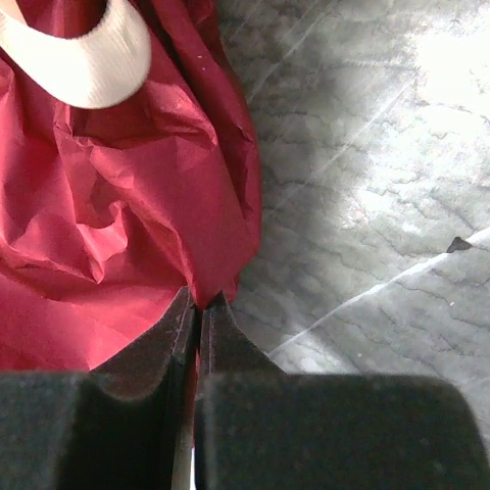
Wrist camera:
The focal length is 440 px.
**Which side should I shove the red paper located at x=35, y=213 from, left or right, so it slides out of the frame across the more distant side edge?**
left

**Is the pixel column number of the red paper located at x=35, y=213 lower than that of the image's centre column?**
yes

